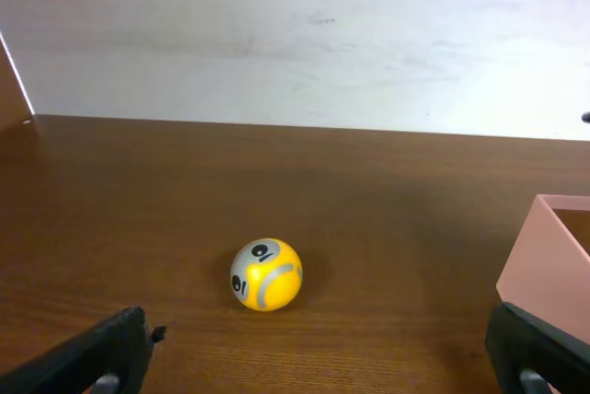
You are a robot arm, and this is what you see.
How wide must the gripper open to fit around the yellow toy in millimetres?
57 mm, roughly.

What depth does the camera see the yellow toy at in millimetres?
The camera is 274 mm from the yellow toy.

